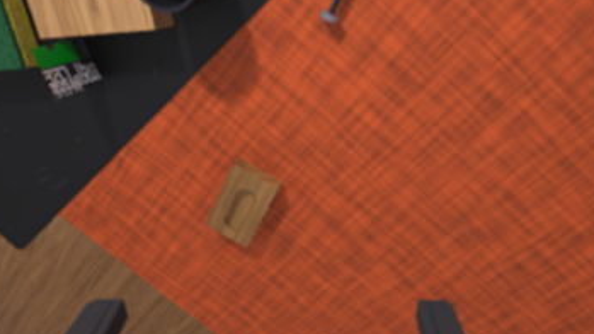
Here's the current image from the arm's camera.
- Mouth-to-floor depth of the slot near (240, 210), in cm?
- 0.6 cm.
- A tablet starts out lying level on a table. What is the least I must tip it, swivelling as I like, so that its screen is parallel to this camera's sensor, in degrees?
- 28 deg.
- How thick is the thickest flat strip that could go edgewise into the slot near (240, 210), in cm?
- 2.1 cm.
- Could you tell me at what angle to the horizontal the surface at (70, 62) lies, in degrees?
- 90 deg.
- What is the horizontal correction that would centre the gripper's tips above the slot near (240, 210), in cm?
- 18.8 cm.
